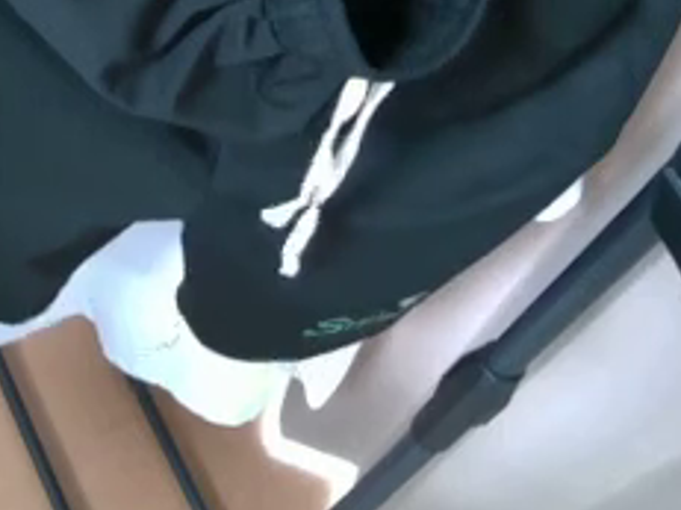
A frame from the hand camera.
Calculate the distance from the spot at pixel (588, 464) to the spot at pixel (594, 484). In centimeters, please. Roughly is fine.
Around 3cm.

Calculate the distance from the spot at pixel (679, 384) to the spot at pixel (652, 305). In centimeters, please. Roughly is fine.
Around 8cm.

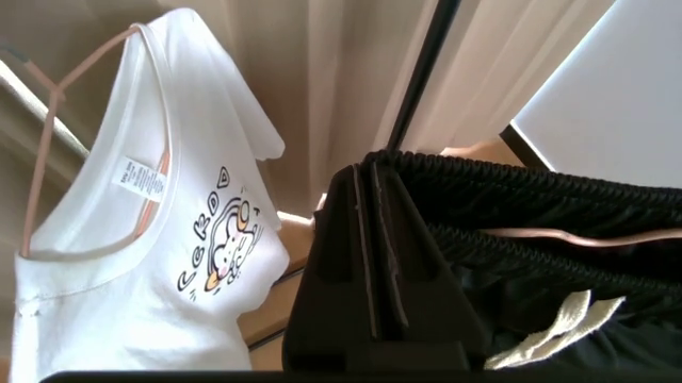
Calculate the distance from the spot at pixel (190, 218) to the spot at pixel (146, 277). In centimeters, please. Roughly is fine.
Around 8cm.

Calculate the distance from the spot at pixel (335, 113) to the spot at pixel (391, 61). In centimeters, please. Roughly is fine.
Around 17cm.

